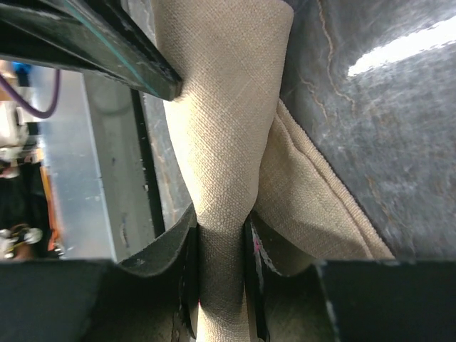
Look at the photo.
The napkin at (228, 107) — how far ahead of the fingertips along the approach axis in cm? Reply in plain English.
Roughly 0.6 cm ahead of the tips.

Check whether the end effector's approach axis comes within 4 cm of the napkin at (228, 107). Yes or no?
No

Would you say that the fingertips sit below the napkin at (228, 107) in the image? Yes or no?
Yes.

